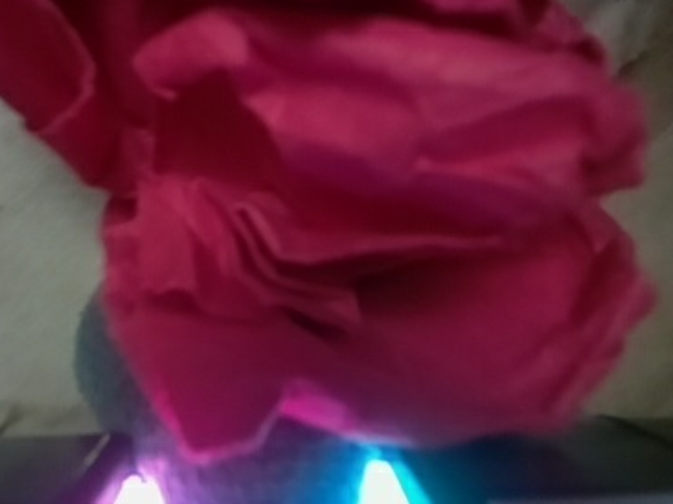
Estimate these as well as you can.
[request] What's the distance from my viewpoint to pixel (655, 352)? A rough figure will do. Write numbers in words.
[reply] eight centimetres
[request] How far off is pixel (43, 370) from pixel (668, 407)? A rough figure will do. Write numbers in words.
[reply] eight centimetres
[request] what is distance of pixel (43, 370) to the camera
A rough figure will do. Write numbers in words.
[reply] six centimetres
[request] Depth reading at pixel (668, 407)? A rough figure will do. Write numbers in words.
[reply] eight centimetres
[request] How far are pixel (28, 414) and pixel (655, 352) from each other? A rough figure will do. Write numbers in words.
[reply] eight centimetres
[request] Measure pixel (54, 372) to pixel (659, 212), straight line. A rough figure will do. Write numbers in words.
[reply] eight centimetres
